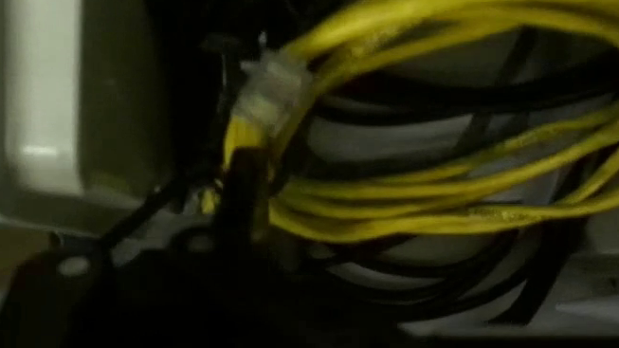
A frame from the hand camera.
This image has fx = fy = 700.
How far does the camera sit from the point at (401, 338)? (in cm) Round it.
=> From where the picture was taken, the point at (401, 338) is about 9 cm away.
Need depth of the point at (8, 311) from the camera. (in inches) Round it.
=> The point at (8, 311) appears at a camera distance of 4 in.
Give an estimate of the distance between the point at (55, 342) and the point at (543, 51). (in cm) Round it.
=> The straight-line distance between the point at (55, 342) and the point at (543, 51) is 18 cm.
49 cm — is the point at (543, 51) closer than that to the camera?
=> yes
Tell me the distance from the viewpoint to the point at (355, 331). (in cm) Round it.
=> Relative to the camera, the point at (355, 331) sits at a depth of 9 cm.
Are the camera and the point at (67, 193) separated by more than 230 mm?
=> no
